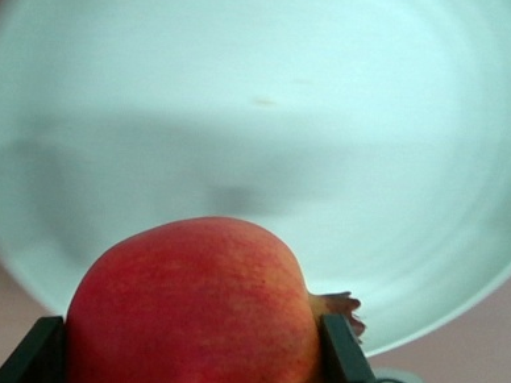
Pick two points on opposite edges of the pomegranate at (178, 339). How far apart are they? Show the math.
Actual size ≈ 6.8 cm
Endpoints: (67, 339), (318, 339)
Size in pixels = 318 - 67 = 251 px
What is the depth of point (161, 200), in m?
0.208
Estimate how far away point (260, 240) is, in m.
0.148
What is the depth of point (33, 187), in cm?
19.4
